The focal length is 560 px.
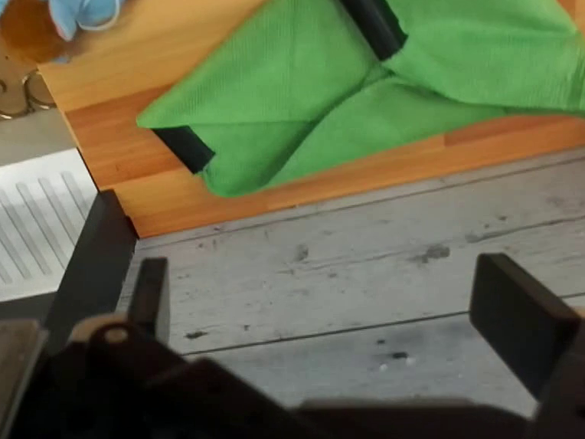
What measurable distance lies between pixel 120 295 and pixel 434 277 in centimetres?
20.5

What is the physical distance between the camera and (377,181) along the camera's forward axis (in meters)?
0.400

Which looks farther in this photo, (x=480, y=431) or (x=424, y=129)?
(x=424, y=129)

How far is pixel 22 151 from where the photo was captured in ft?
1.337

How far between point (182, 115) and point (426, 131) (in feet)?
0.498

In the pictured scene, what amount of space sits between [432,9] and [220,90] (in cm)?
12.8

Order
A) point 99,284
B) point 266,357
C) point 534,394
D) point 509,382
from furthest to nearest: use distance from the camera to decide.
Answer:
point 99,284 > point 266,357 > point 509,382 > point 534,394

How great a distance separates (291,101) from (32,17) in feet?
0.516

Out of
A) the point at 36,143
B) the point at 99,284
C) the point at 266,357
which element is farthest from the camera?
the point at 36,143

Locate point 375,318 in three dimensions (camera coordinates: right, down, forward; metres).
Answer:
(0.044, 0.054, 0.312)

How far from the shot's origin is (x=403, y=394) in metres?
0.271

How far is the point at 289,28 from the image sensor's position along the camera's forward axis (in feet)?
1.073

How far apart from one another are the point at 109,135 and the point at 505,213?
26.2cm

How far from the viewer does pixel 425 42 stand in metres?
0.318

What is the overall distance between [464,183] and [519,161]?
3.9cm

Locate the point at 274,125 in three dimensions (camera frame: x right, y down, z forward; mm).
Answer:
(-12, -61, 362)

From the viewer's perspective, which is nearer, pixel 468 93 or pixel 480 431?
pixel 480 431

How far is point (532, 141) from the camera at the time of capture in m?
0.382

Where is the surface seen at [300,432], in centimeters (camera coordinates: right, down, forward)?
(0.1, 3.0, 7.9)

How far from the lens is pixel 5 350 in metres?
0.100

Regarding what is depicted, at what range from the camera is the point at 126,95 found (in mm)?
362

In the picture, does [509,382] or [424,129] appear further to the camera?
[424,129]

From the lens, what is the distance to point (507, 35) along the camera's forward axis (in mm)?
310
